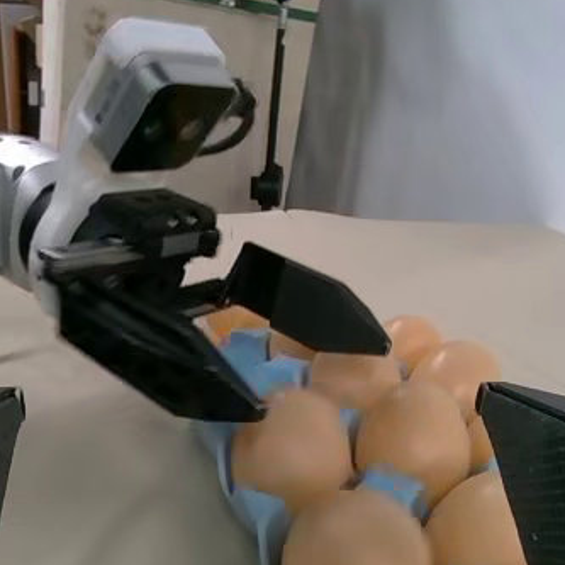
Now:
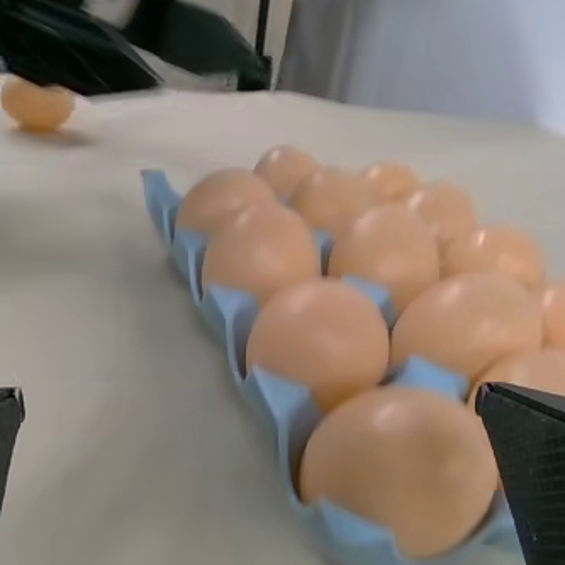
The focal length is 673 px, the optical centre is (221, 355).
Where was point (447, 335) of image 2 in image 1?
[484, 543]
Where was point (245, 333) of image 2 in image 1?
[278, 546]
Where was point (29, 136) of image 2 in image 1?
hidden
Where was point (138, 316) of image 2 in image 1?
[166, 496]
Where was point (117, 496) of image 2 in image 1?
out of view
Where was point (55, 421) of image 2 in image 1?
out of view
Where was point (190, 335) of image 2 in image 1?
[219, 517]
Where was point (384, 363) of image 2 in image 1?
out of view
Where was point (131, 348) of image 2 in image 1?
[161, 538]
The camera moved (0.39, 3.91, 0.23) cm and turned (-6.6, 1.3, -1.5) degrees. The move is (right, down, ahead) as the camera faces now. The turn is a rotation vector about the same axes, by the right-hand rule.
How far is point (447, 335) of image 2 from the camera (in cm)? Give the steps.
Match in image 1: (484, 543)
Lens distortion: small
With the camera's turn undone = (484, 543) rotated by (6.6, -1.3, 1.5) degrees = (456, 467)
Shift in y = 467 - 335 = 132 px
Pixels from centre = 467 - 355 = 112 px
Depth = (focal length × move down - pixels from centre × move ahead) / shift = (673 × 3.91 - 112 × 0.23) / 132 = (2631.43 - 25.76) / 132 = 2605.67 / 132 = 19.7 cm
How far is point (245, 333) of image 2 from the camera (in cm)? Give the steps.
Match in image 1: (278, 546)
Lens distortion: small
With the camera's turn undone = (278, 546) rotated by (6.6, -1.3, 1.5) degrees = (257, 465)
Shift in y = 465 - 333 = 132 px
Pixels from centre = 465 - 355 = 110 px
Depth = (focal length × move down - pixels from centre × move ahead) / shift = (673 × 3.91 - 110 × 0.23) / 132 = (2631.43 - 25.3) / 132 = 2606.13 / 132 = 19.7 cm
